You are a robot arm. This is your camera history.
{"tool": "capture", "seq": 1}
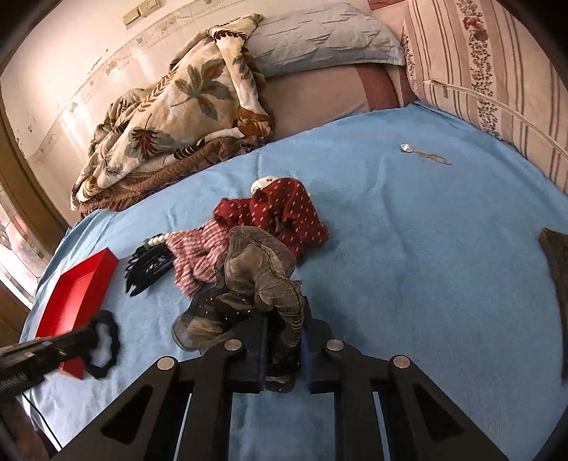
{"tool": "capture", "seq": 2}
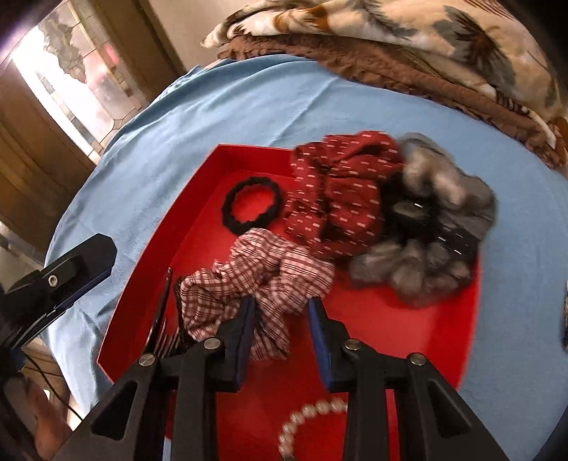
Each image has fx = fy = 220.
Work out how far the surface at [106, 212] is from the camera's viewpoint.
About 25.4 cm.
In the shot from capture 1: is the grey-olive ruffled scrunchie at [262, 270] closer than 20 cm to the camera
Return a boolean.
True
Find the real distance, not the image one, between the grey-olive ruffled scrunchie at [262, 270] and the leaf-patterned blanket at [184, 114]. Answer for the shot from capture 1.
About 46.1 cm.
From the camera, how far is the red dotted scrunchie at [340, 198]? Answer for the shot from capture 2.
About 11.0 cm.
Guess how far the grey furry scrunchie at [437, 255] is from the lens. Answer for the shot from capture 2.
About 10.6 cm.
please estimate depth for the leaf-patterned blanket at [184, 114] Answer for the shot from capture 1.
About 40.5 cm.
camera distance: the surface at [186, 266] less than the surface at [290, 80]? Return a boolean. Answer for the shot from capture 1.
True
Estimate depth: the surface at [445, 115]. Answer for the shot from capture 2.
About 22.7 cm.
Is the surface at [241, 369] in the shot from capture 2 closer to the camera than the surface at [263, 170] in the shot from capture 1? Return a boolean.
True
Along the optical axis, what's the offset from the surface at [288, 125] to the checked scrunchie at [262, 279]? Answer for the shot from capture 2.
About -12.7 cm.
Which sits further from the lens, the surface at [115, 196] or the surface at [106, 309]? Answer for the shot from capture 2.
The surface at [115, 196].
